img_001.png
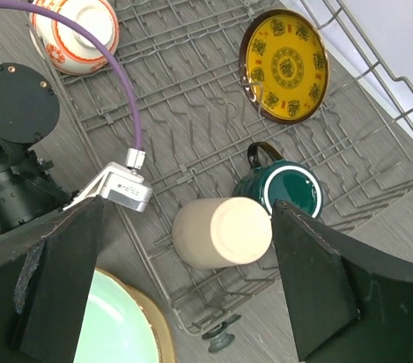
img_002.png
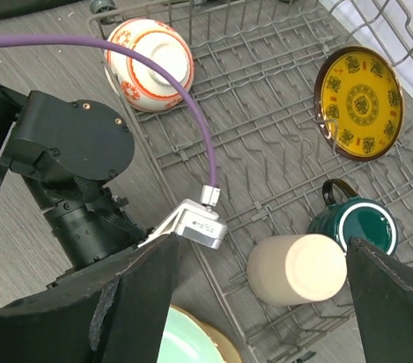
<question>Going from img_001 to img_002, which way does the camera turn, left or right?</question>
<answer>left</answer>
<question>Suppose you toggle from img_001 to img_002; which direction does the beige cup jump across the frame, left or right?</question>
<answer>right</answer>
